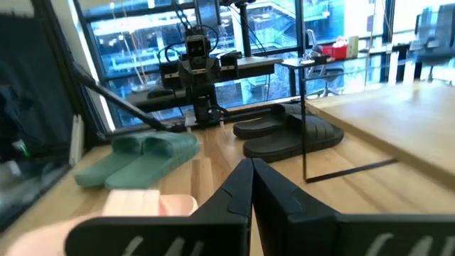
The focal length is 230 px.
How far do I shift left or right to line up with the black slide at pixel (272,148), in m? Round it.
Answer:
right 0.07 m
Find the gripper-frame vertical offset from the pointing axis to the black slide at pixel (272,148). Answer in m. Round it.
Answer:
down 0.15 m
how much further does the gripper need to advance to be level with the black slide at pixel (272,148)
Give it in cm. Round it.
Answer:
roughly 35 cm
